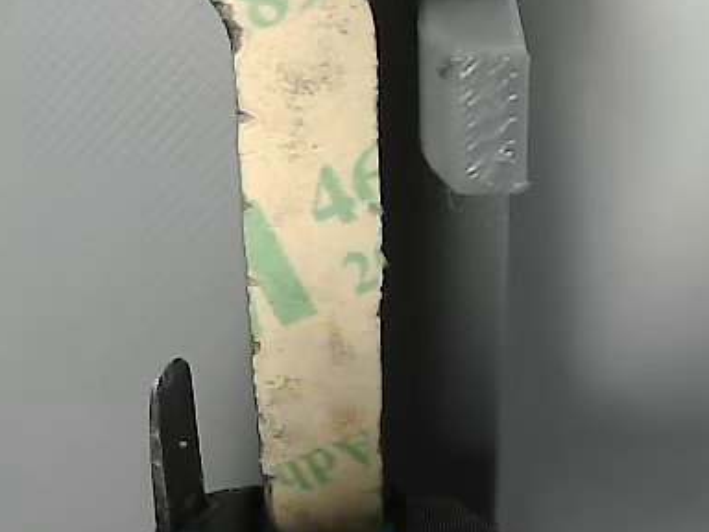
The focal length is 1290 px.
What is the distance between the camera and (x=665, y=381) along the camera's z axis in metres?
0.19

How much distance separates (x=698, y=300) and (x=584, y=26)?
0.05 m

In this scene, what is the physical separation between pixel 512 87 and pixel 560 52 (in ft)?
0.24

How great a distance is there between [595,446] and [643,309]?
2.6 cm

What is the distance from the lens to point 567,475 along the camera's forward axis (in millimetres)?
204

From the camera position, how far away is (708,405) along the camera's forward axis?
7.70 inches

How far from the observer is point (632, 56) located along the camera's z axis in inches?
6.65

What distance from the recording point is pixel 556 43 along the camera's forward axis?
0.17 meters

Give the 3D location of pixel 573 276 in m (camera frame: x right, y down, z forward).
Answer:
(0.032, 0.001, 0.186)

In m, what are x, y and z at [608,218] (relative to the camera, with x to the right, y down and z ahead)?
(0.036, -0.007, 0.181)

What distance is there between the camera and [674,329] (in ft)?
0.62

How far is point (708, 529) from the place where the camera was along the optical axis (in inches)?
8.19

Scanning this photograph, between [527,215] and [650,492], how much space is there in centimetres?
5.6

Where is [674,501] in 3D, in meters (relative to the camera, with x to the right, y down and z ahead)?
(0.053, 0.039, 0.205)

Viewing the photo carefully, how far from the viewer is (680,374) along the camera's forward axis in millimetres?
193

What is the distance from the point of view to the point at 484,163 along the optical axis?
103 mm
